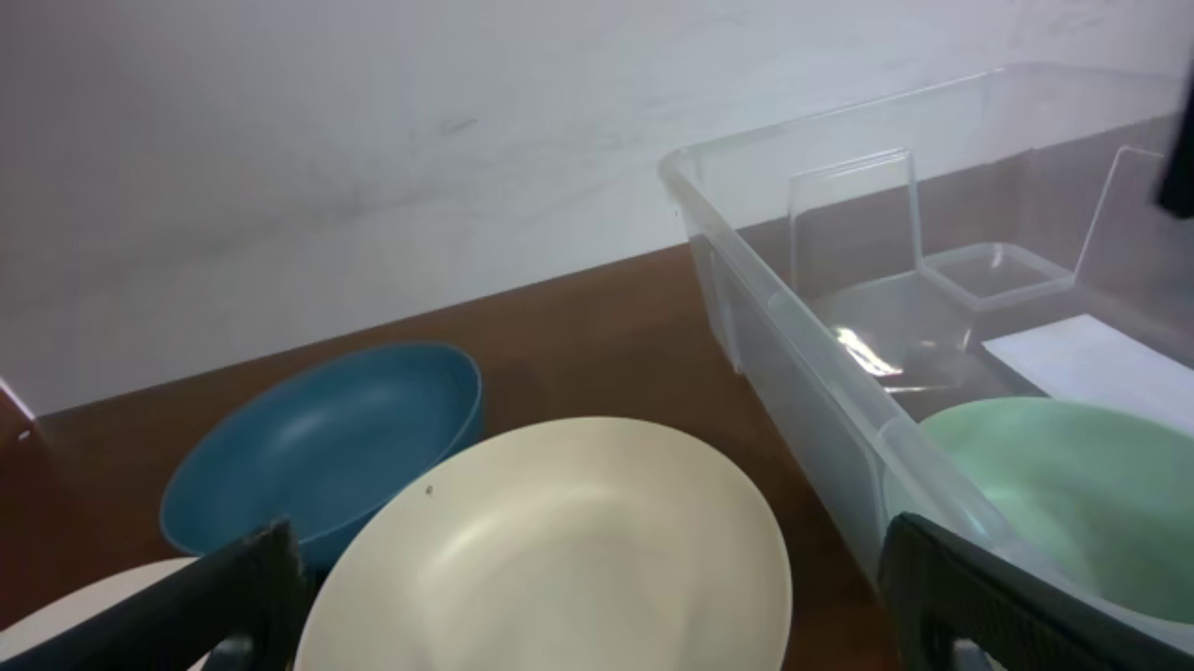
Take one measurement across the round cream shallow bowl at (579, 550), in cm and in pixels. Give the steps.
Real size ≈ 19.5 cm
Opposite edges: (351, 544), (782, 544)
Size in the image = 782 − 351 = 431 px
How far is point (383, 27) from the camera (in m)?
0.496
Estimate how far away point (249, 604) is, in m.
0.081
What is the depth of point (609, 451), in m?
0.323
